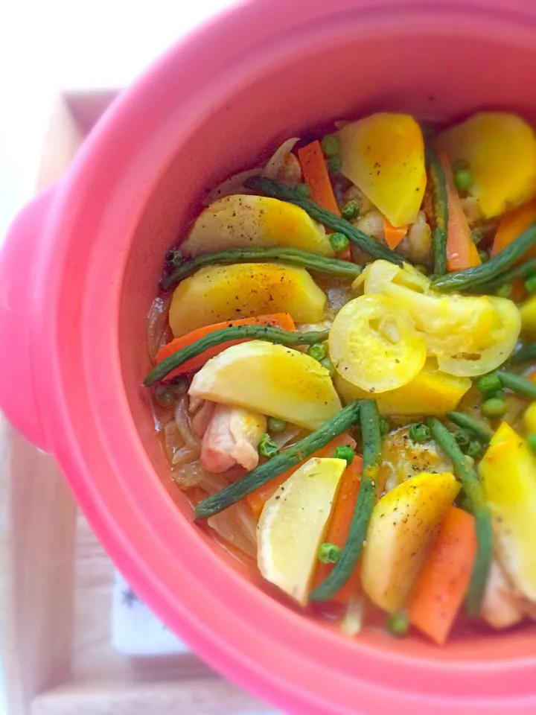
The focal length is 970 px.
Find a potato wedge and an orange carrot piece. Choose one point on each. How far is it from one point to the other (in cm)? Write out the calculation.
Potato wedge: pixel (243, 296), depth ≈ 43.3 cm
Orange carrot piece: pixel (342, 528), depth ≈ 41.8 cm
Offset across the image ≈ 11.0 cm
Depth offset = 43.3 - 41.8 = 1.5 cm
Total distance = sqrt(offset across the image^2 + depth offset^2) = sqrt(11.0^2 + 1.5^2) = 11.1 cm
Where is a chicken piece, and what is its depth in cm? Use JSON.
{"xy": [231, 439], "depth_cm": 41.2}
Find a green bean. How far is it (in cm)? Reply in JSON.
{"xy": [361, 504], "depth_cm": 41.1}
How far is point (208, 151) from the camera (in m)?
0.439
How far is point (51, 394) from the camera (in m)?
0.380
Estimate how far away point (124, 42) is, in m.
0.524
